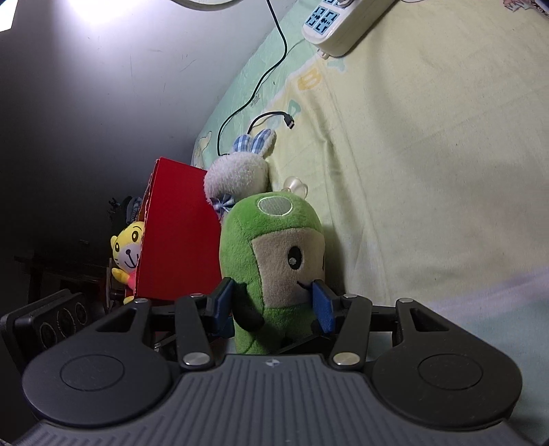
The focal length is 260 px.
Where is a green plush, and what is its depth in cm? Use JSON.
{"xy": [271, 248], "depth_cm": 13.2}
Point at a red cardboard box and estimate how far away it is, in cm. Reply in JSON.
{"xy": [180, 248], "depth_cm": 29.4}
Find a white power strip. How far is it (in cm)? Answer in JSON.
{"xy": [334, 26], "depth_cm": 20.2}
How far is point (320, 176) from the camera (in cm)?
22.9
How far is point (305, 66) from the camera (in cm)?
29.5
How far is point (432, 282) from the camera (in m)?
0.124
